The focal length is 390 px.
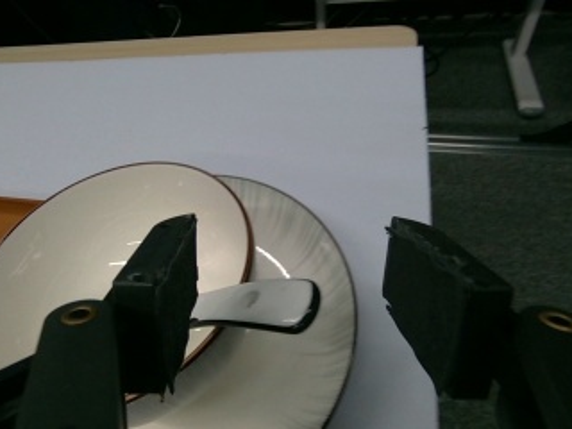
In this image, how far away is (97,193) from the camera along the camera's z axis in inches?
7.20

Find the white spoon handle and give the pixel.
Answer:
[269,304]

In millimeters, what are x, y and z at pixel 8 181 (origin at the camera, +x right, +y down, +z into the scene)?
(-234, -28, 307)

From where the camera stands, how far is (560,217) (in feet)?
3.62

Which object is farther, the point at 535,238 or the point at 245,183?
the point at 535,238

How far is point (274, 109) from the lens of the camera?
1.089 feet

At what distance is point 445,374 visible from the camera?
7.6 cm

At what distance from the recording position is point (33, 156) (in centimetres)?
32.6

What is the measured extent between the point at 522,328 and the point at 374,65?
1.121ft

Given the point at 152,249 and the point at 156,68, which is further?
the point at 156,68

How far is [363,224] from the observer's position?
0.24m

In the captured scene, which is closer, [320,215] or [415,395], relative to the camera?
[415,395]

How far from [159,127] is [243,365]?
9.05 inches

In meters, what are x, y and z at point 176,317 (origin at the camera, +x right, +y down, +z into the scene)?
(-0.022, 0.021, 0.077)

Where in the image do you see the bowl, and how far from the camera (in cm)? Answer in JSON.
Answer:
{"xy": [79, 260], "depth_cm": 18.1}

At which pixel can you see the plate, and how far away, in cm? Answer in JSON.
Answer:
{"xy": [295, 367], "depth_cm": 17.7}

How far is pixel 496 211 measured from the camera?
1140 millimetres

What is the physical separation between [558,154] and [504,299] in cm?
144.6

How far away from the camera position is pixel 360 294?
213 mm

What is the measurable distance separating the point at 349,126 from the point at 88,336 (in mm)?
276
